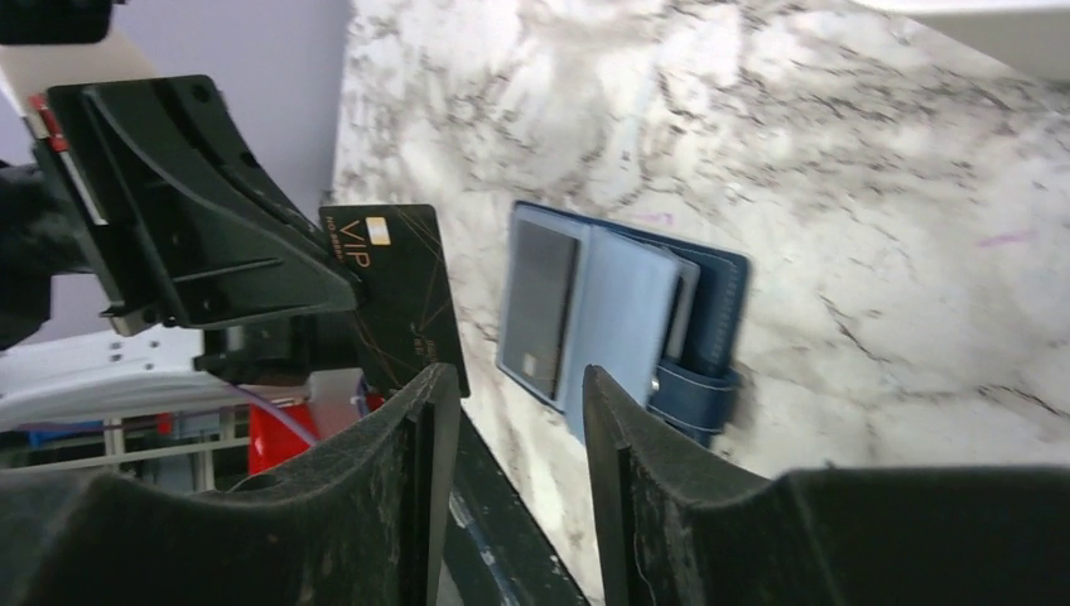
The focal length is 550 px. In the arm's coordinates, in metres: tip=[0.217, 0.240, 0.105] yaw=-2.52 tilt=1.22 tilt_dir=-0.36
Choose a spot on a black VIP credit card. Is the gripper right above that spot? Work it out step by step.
Black VIP credit card: pixel (384, 236)
Spot straight below the gripper: (728, 360)
Offset right in the picture ~ -0.080 m
Offset up in the picture ~ 0.048 m
Picture right, in the arm's axes = (cos(yaw), sin(yaw)) = (cos(-2.52), sin(-2.52)) = (-0.813, -0.582)
Picture up, in the arm's axes = (-sin(yaw), cos(yaw)) = (0.582, -0.813)
Move = offset right * picture right + offset up * picture up = -0.080 * (-0.813, -0.582) + 0.048 * (0.582, -0.813) = (0.093, 0.008) m
New position = tip + move = (0.217, 0.240) + (0.093, 0.008) = (0.310, 0.248) m
Length of the move = sqrt(0.093**2 + 0.008**2) = 0.093 m
Lined up (within 0.02 m)? 0.093 >= 0.02, so no
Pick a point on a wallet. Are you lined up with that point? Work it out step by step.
Wallet: pixel (592, 284)
Spot straight below the gripper: (728, 360)
Offset right in the picture ~ -0.066 m
Offset up in the picture ~ 0.031 m
Picture right, in the arm's axes = (cos(yaw), sin(yaw)) = (cos(-2.52), sin(-2.52)) = (-0.813, -0.582)
Picture up, in the arm's axes = (-sin(yaw), cos(yaw)) = (0.582, -0.813)
Move = offset right * picture right + offset up * picture up = -0.066 * (-0.813, -0.582) + 0.031 * (0.582, -0.813) = (0.072, 0.013) m
New position = tip + move = (0.217, 0.240) + (0.072, 0.013) = (0.289, 0.253) m
Length of the move = sqrt(0.072**2 + 0.013**2) = 0.073 m
Lined up (within 0.02 m)? 0.073 >= 0.02, so no
